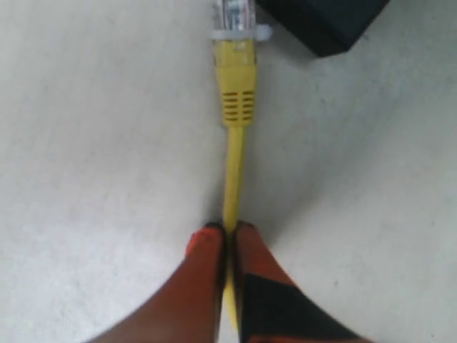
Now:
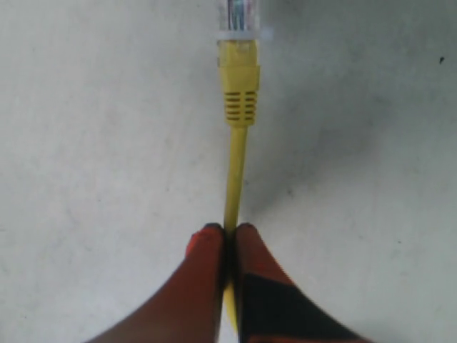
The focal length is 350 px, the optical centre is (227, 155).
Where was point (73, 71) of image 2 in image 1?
[97, 118]
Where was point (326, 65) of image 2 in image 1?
[408, 152]
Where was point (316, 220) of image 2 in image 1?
[363, 315]
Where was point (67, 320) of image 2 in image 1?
out of view
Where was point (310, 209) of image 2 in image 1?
[358, 303]
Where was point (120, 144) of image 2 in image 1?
[151, 215]
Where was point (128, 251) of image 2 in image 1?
hidden
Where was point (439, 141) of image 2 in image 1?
out of view
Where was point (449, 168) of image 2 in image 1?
out of view
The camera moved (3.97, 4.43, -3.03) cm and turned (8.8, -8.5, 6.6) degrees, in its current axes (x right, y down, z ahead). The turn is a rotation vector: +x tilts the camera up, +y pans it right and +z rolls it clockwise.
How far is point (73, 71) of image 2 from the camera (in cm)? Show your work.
Match in image 1: (97, 118)
Lens distortion: small
Without the rotation = (97, 118) rotated by (-8.8, 8.5, -6.6) degrees = (153, 184)
Shift in y = 184 - 71 = 113 px
Pixels from centre = 184 - 155 = 29 px
Depth = (focal length × move down - pixels from centre × move ahead) / shift = (350 × 4.43 - 29 × (-3.03)) / 113 = (1550.5 - (-87.87)) / 113 = 1638.37 / 113 = 14.5 cm
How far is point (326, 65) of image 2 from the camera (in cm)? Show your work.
Match in image 1: (408, 152)
Lens distortion: small
Without the rotation = (408, 152) rotated by (-8.8, 8.5, -6.6) degrees = (483, 182)
Shift in x = 483 - 326 = 157 px
Pixels from centre = 483 - 227 = 256 px
Depth = (focal length × move right - pixels from centre × move ahead) / shift = (350 × 3.97 - 256 × (-3.03)) / 157 = (1389.5 - (-775.68)) / 157 = 2165.18 / 157 = 13.8 cm
